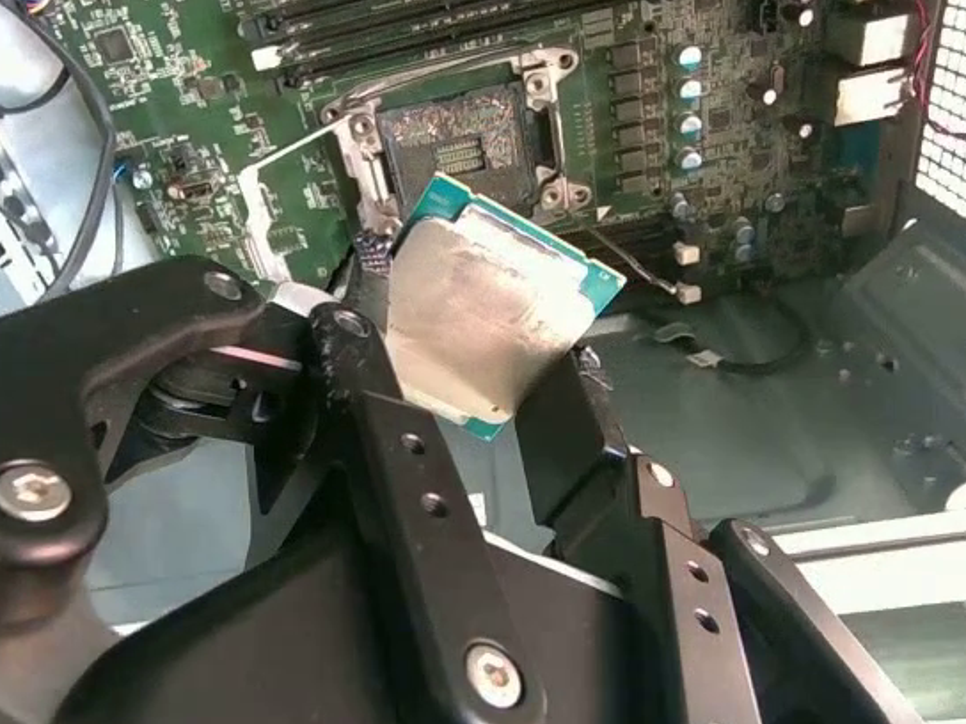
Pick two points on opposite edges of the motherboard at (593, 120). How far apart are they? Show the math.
Actual size: about 29.1 cm
Opposite edges: (116, 120), (876, 120)
Size in pixels = 876 - 116 = 760 px
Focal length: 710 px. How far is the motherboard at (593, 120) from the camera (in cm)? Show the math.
Distance from the camera = focal length * actual size / size in pixels = 710 * 29.1 / 760 = 27.2 cm
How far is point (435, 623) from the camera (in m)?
0.064
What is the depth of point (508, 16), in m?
0.260
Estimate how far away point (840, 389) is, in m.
0.263
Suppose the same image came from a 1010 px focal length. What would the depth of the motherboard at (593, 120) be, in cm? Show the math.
Distance from the camera = focal length * actual size / size in pixels = 1010 * 29.1 / 760 = 38.7 cm
